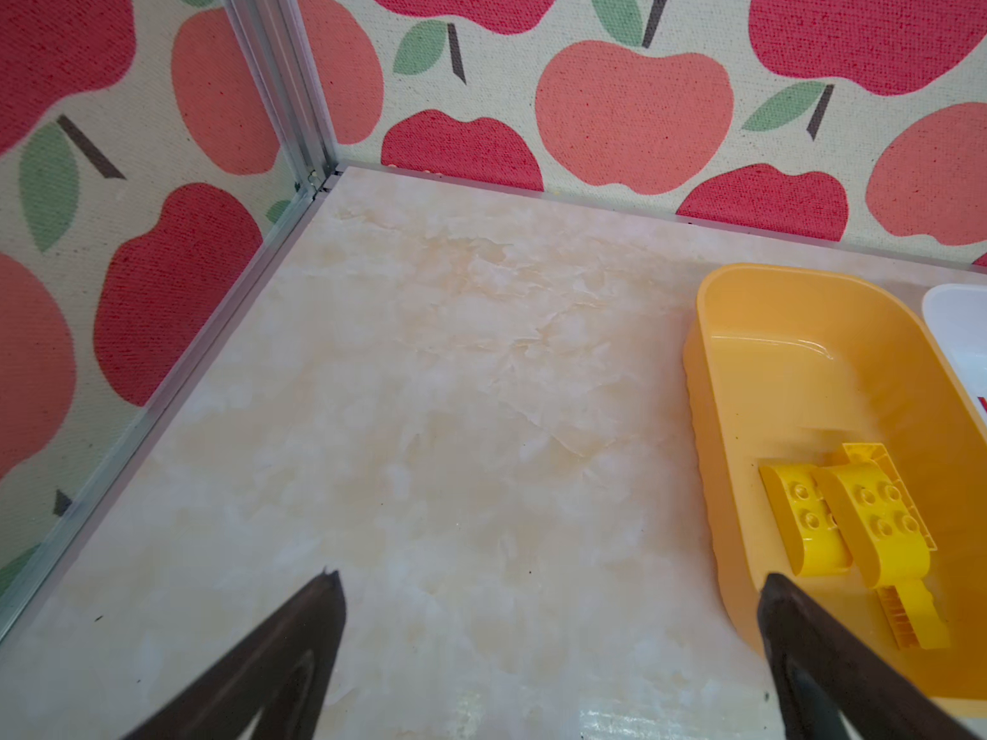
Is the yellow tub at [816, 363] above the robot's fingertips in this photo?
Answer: yes
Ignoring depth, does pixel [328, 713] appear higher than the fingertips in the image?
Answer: no
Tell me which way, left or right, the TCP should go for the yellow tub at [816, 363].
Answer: right
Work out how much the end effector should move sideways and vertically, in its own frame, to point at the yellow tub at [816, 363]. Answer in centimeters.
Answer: 22.1 centimeters to the right, then 7.9 centimeters down
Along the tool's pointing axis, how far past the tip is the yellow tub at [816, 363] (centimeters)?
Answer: approx. 24.4 centimeters
